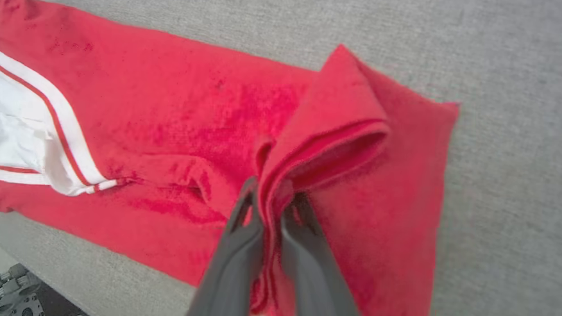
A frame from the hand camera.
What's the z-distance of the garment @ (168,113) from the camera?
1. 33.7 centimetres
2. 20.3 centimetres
2
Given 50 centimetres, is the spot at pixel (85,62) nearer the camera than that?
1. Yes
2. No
1
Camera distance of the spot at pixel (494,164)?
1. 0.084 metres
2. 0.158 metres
2
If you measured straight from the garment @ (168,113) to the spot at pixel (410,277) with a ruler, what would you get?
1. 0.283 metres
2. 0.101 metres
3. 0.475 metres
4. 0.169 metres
4
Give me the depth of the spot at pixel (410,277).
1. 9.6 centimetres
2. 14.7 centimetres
2
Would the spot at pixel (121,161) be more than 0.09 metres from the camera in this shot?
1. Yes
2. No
1
